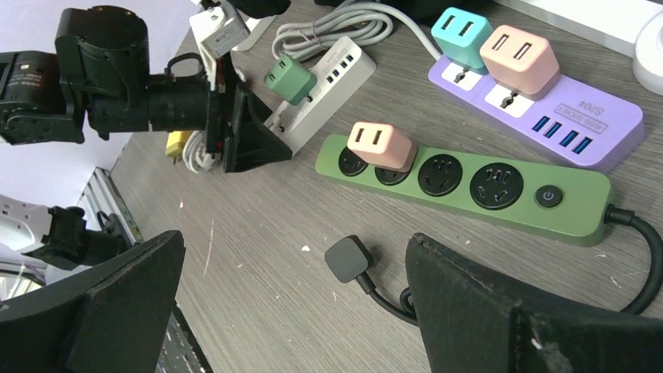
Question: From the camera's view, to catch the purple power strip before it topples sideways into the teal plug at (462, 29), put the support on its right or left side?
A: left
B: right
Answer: A

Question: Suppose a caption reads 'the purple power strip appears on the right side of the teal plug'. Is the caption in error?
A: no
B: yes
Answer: A

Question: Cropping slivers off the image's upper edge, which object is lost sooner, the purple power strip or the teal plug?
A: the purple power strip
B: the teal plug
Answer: B

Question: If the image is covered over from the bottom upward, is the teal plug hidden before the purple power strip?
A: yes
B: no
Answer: B

